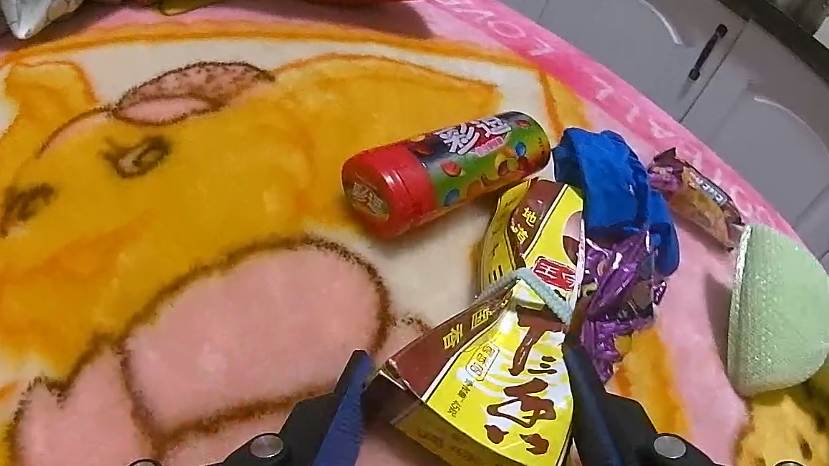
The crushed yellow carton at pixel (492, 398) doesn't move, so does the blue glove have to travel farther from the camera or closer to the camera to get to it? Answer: closer
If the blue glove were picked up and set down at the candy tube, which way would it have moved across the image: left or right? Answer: left
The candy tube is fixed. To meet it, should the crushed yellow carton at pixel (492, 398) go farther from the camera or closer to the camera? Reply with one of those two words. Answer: farther
